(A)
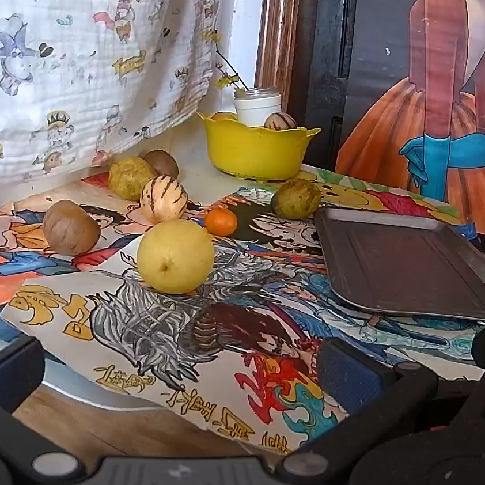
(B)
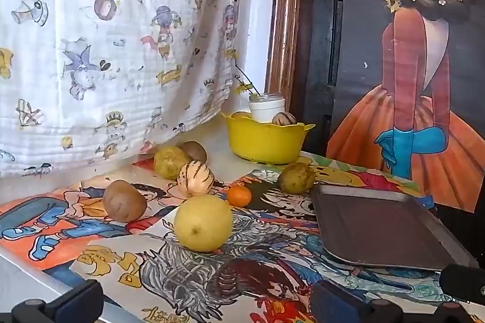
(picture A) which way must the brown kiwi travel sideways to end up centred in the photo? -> right
